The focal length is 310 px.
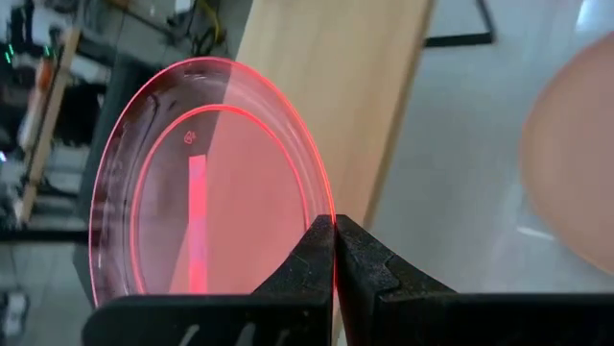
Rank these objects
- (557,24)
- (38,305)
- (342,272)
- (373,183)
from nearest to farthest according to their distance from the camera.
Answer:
(342,272) → (373,183) → (557,24) → (38,305)

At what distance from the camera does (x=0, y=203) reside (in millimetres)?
2139

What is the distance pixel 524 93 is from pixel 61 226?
133.95 inches

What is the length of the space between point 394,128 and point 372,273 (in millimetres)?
145

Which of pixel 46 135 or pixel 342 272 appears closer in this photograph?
pixel 342 272

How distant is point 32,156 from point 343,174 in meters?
2.798

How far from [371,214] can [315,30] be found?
0.157 metres

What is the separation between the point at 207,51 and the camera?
2.249 meters

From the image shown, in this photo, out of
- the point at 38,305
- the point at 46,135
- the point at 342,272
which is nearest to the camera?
the point at 342,272

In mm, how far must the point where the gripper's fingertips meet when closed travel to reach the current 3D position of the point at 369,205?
87

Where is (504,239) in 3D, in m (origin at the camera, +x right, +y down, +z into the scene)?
(0.168, 0.055, 0.266)

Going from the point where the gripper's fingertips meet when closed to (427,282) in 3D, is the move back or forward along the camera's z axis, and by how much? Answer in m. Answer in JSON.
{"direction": "back", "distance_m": 0.049}

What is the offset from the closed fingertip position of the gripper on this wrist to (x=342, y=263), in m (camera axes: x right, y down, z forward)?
(-0.001, 0.005, -0.024)

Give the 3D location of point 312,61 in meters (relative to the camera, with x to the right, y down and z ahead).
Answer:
(0.002, -0.091, 0.247)

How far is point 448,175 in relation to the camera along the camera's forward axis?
306 mm

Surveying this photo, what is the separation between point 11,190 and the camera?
7.129ft

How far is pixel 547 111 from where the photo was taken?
244 millimetres

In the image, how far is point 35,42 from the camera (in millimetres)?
2163

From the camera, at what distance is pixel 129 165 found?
17.1cm

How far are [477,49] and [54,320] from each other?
181.09 inches

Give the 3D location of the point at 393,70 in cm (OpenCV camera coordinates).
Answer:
(5.4, -6.8, 19.9)

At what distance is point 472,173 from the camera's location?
0.293 m

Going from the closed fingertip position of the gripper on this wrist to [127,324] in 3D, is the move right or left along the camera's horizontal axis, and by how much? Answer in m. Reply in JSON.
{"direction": "left", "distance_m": 0.031}

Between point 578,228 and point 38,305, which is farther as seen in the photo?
point 38,305

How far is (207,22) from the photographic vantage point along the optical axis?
2315 millimetres

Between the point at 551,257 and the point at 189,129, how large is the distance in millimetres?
280
